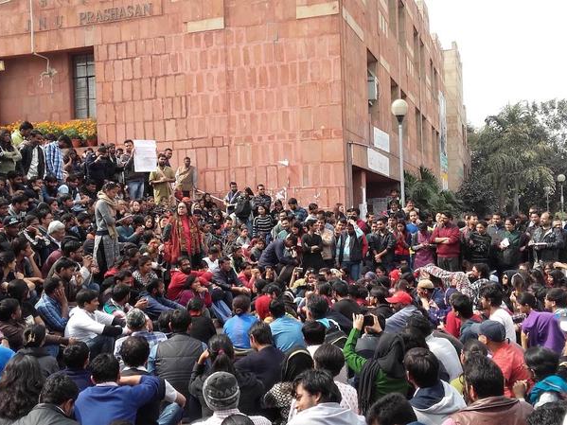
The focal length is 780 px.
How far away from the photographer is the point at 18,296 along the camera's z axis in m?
7.98

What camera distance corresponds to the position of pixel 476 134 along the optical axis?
58.2 meters

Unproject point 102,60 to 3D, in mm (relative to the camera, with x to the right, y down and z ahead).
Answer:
(-5524, -4656, 23647)

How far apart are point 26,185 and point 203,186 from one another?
885 centimetres

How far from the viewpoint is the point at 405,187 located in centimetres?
2535

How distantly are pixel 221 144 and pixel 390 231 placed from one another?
8148 mm

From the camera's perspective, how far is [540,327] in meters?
8.03

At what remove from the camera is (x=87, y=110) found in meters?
24.6

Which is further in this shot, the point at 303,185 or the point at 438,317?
the point at 303,185

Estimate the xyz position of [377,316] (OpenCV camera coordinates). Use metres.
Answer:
(0.87, 0.97, 7.27)

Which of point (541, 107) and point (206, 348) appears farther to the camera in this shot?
point (541, 107)

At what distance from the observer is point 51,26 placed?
23.9 m

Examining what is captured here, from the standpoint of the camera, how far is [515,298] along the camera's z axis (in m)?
9.89

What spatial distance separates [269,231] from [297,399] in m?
12.2

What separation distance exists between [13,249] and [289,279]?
5.98m

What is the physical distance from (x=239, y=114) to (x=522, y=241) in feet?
33.2

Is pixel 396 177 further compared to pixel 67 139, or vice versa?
pixel 396 177

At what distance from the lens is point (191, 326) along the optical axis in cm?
821

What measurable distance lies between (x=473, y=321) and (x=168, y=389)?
11.1 feet

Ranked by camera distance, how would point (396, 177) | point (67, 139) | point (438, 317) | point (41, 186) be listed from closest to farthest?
point (438, 317)
point (41, 186)
point (67, 139)
point (396, 177)

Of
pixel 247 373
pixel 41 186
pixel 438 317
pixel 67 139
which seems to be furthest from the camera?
pixel 67 139

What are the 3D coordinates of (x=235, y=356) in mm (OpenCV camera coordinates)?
(-465, 1385, 7480)

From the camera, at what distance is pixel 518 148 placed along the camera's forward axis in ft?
149
